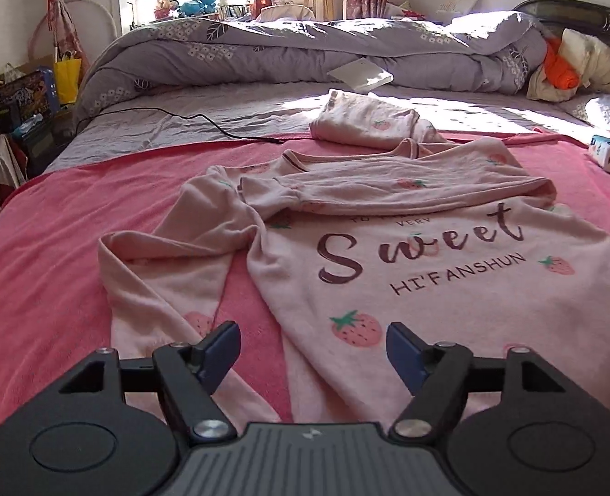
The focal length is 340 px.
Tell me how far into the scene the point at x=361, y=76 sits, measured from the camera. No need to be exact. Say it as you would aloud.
eight hundred eighty-five millimetres
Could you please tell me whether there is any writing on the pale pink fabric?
Yes, there is writing printed on the pale pink fabric.
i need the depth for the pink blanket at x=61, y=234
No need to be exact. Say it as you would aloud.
three hundred two millimetres
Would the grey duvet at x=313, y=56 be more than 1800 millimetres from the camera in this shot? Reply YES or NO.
NO
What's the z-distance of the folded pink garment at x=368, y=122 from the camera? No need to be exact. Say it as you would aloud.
five hundred thirty-one millimetres
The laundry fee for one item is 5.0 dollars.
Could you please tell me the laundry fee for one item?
The laundry fee for one item is 5.0 dollars.
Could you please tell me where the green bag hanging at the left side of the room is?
The bag hanging at the left side is actually yellow, not green, and it is near the upper left of the photo.
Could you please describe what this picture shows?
A pale pink fabric item with a printed design lies partly folded on a darker pink cover on a bed, with rumpled grey bedding behind it and black gripper jaws in the foreground.
